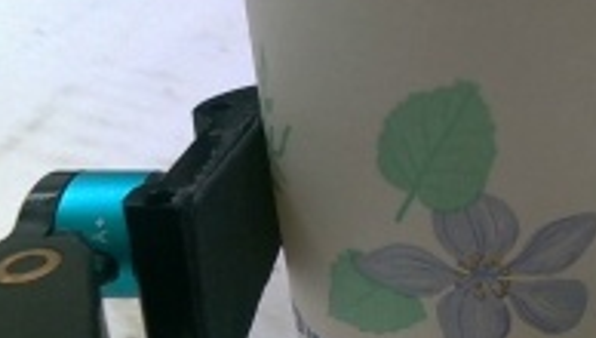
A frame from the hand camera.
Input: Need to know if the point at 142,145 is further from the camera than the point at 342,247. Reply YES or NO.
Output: YES
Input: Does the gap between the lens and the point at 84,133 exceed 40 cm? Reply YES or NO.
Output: NO
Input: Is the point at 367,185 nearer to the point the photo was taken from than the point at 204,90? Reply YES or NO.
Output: YES
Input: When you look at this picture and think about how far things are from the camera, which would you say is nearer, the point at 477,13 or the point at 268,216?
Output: The point at 477,13
